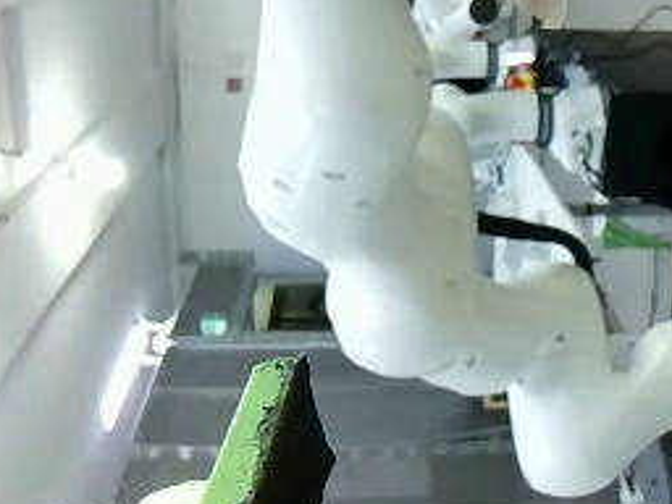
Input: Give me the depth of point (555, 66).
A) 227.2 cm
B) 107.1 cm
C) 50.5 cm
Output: A) 227.2 cm
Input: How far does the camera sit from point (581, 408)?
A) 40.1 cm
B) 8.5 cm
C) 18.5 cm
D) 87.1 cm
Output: D) 87.1 cm
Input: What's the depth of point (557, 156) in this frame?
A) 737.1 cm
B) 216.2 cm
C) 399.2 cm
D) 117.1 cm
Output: B) 216.2 cm
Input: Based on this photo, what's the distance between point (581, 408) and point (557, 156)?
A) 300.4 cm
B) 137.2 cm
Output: B) 137.2 cm
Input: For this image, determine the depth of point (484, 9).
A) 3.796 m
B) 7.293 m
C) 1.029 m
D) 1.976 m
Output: D) 1.976 m
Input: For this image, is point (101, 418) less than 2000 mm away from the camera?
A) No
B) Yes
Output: A) No
